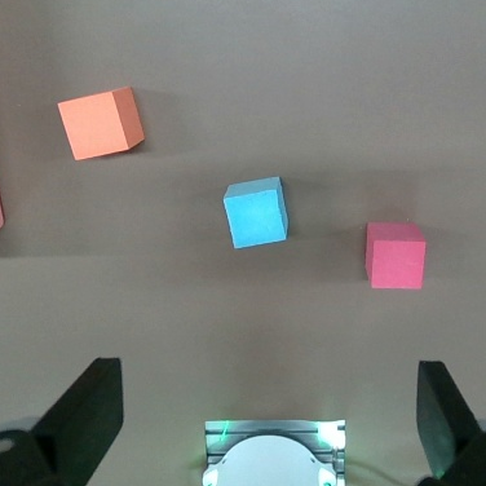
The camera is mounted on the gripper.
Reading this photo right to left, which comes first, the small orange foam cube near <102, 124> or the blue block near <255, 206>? the blue block
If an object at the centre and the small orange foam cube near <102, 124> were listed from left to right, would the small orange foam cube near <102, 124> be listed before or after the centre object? before
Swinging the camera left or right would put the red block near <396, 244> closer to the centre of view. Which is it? right
